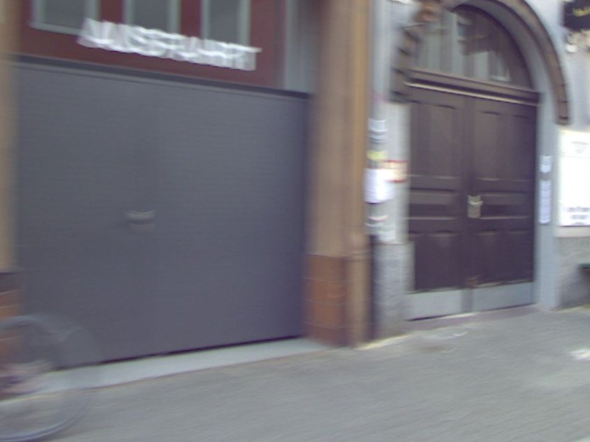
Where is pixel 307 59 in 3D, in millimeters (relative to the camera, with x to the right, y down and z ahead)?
(132, -1513, 6687)

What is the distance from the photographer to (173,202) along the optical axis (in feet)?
19.1

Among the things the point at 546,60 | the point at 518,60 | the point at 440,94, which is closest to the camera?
the point at 440,94

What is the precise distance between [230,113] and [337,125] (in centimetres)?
96

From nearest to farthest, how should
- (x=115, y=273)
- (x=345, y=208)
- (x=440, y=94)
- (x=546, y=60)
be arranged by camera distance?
1. (x=115, y=273)
2. (x=345, y=208)
3. (x=440, y=94)
4. (x=546, y=60)

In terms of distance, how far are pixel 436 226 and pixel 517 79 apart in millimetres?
2725

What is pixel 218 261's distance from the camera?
604 centimetres

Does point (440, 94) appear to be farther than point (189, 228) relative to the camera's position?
Yes

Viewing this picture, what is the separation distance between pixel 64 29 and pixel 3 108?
16.5 ft

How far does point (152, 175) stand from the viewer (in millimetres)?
5736

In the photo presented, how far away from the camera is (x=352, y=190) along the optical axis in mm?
6289

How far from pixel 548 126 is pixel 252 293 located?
426 cm

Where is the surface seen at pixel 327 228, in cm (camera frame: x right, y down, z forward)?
(31, 7, 640)

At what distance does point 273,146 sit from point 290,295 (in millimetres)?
1341

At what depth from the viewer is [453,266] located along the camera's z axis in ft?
24.2

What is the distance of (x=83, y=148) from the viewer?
548 cm

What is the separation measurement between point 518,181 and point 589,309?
1678 millimetres

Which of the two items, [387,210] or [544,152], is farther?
[544,152]

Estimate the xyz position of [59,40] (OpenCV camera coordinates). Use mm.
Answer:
(-3230, -2430, 10049)

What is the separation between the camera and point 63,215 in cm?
543

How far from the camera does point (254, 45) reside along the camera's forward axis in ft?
20.4

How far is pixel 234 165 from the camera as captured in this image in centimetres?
610
